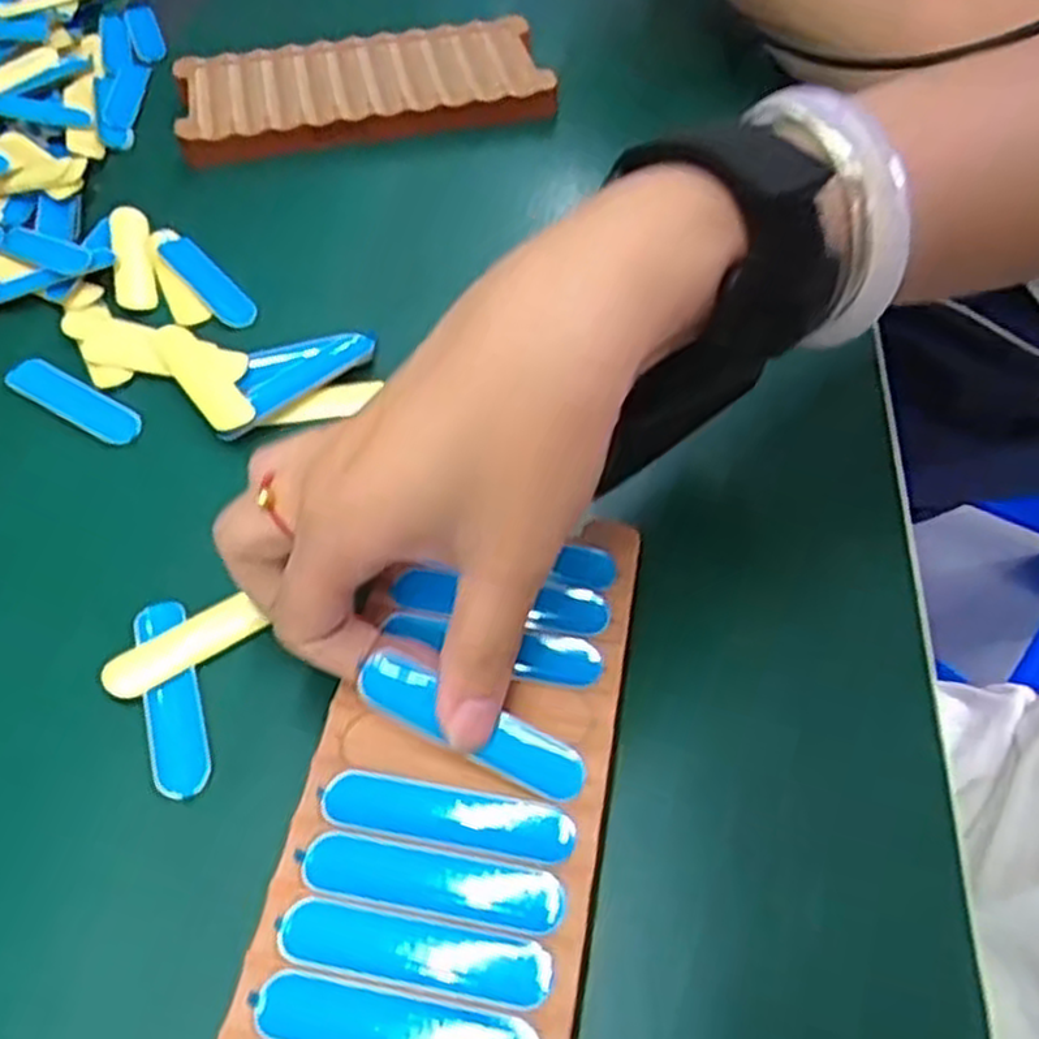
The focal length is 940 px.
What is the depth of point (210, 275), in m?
0.371
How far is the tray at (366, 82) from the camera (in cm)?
44.5
